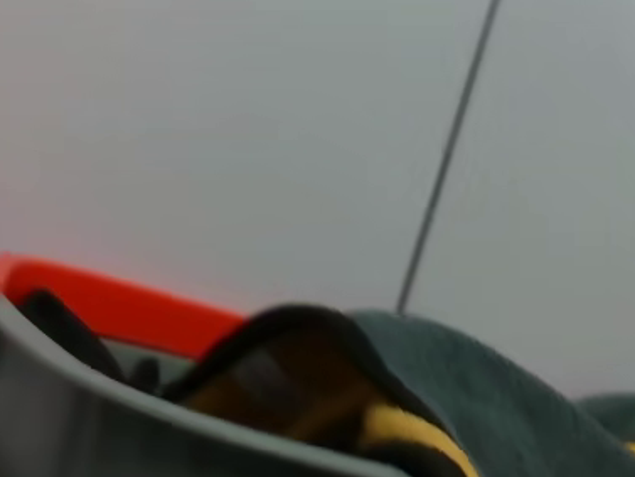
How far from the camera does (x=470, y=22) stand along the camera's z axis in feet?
1.583

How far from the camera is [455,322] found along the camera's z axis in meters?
0.491

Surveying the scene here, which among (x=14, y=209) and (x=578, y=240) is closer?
(x=14, y=209)

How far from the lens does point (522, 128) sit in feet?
1.631

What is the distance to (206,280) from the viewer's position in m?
0.449

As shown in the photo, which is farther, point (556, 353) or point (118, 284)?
point (556, 353)

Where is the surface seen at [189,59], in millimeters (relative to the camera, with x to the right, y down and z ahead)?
(-55, -76, 439)

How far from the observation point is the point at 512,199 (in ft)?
1.633

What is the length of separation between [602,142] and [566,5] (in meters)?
0.071

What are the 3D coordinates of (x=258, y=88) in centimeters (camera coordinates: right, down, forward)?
(-2.6, -6.6, 45.1)

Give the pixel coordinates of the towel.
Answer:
(556, 467)

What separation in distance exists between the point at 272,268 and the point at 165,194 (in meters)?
0.058

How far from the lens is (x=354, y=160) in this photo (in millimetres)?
469

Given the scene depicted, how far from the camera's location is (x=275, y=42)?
451 mm

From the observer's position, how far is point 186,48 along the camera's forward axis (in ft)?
1.438

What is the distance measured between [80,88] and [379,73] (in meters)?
0.134
